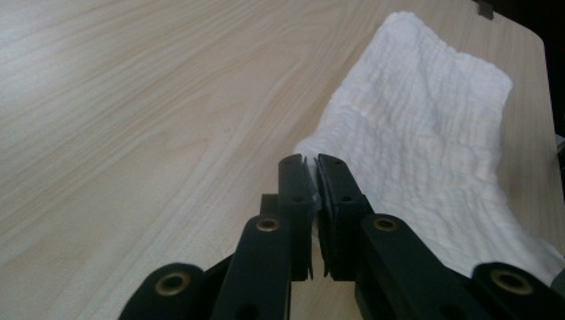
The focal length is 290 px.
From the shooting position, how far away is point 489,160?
0.669 feet

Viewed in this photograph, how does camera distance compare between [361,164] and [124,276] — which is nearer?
[124,276]

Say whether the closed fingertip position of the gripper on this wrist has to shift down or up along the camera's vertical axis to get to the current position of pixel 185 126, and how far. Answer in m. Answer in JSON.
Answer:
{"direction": "up", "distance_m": 0.028}

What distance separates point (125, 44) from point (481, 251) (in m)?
0.262

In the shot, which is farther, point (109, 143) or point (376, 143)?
point (376, 143)

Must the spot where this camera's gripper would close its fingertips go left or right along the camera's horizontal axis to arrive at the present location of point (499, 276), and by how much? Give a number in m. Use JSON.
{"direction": "right", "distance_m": 0.033}

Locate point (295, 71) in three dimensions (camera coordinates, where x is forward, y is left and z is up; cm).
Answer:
(22.7, -1.0, 7.0)

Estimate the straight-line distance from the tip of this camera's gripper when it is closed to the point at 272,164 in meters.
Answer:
0.063

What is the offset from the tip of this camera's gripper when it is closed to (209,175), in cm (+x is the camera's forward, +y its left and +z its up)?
(4.8, 5.0, -0.1)

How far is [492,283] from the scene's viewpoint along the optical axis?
5.5 centimetres

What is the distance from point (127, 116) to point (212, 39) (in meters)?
0.096

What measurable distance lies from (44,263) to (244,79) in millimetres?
152

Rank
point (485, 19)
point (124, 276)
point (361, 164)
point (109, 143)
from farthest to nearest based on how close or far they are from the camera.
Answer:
point (485, 19), point (361, 164), point (109, 143), point (124, 276)

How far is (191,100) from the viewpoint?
0.186m

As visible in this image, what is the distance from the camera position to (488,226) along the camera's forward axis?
0.175 m

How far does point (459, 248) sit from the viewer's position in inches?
6.52

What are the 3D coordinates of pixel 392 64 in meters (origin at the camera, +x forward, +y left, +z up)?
(0.242, -0.092, 0.080)

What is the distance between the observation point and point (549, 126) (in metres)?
0.274

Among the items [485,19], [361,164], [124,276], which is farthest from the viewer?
[485,19]

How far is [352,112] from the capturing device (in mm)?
200

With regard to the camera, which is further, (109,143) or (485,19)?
(485,19)

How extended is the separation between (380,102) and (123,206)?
18.1cm

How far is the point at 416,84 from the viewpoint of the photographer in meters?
0.234

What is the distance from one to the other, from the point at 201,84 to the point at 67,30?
0.098m

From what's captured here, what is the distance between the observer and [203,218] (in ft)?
0.484

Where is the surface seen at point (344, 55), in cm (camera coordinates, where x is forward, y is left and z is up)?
(25.5, -5.5, 9.3)

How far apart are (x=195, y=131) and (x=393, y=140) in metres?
0.133
